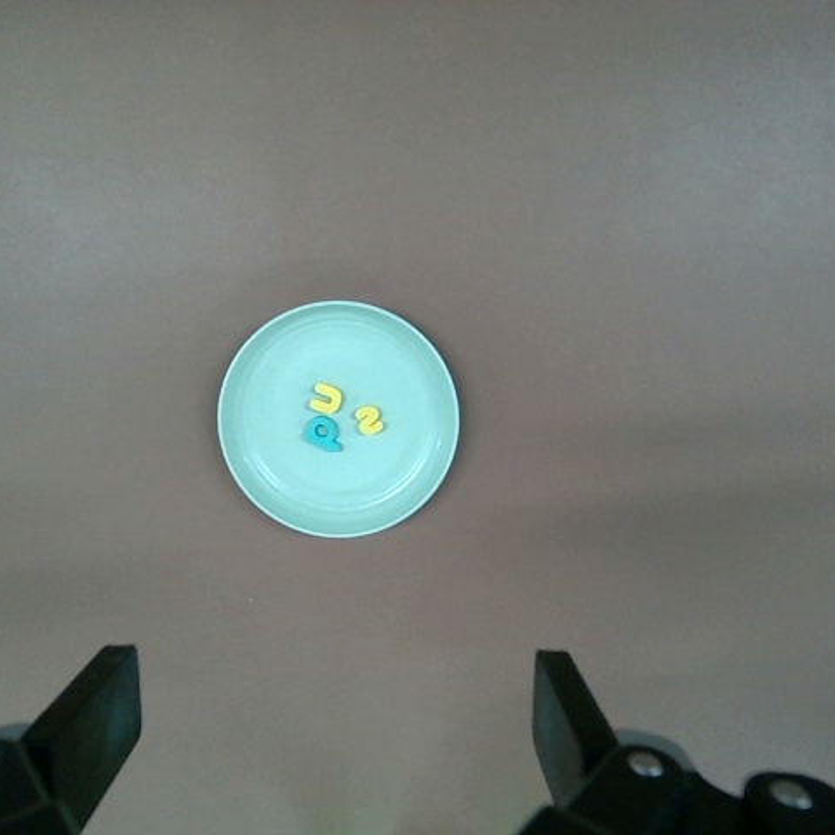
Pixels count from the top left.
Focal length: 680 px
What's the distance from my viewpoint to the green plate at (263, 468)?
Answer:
576 mm or so.
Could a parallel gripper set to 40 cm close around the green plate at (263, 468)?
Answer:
yes
